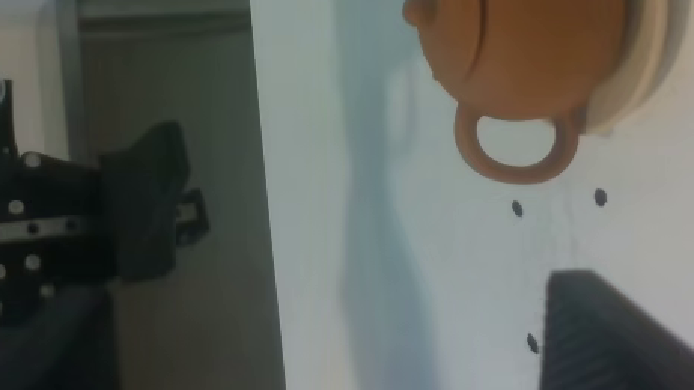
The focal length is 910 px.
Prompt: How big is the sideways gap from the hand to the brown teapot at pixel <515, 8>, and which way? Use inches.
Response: Estimate: 3.1 in to the right.

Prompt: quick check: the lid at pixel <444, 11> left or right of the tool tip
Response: Going by the photo, right.

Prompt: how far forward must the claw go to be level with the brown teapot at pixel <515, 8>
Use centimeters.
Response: Estimated 20.6 cm.

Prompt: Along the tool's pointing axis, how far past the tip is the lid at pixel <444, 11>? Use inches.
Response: Approximately 8.4 in.

